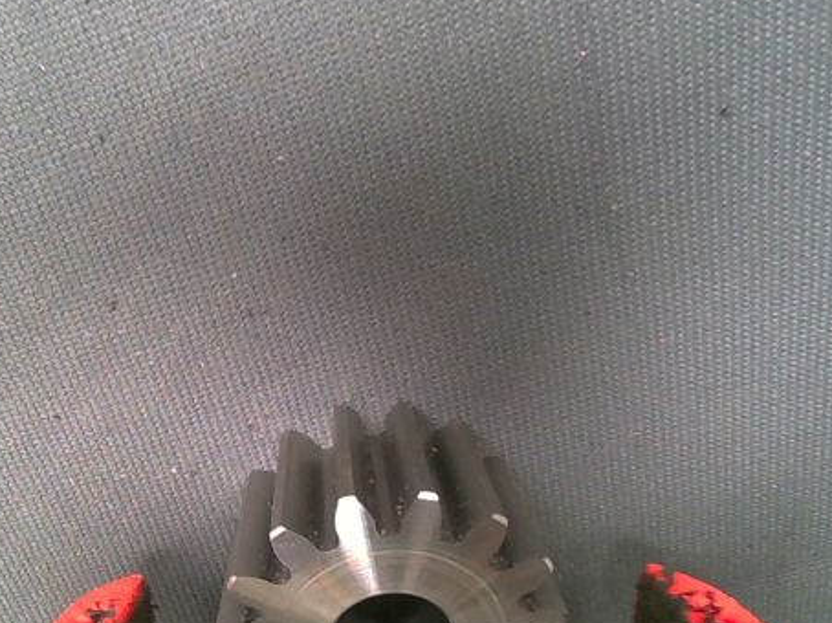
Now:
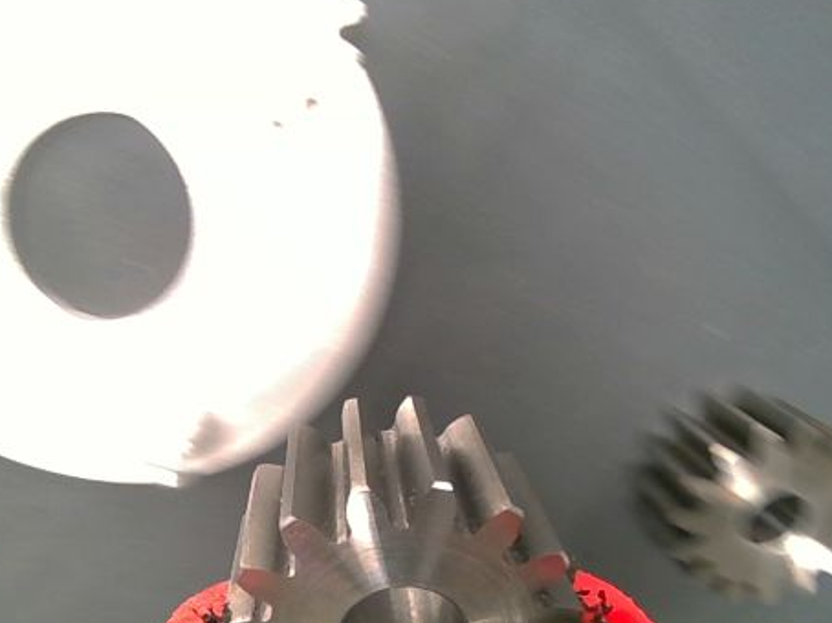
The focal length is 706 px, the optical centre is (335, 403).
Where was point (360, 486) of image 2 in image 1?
moved
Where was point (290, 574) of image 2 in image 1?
moved
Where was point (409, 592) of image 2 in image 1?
moved
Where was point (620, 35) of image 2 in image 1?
out of view
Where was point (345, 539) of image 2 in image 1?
moved
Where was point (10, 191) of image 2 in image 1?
out of view
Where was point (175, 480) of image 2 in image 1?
out of view
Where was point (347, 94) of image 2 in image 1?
out of view
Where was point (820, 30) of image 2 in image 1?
out of view
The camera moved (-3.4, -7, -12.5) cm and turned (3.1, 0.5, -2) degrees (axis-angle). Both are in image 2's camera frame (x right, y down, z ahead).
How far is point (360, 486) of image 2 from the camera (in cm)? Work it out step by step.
Same point in image 1: it moved, so can't triangulate
Estimated depth ≈ 7.8 cm
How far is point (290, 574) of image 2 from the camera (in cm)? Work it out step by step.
Same point in image 1: it moved, so can't triangulate
Estimated depth ≈ 7.7 cm
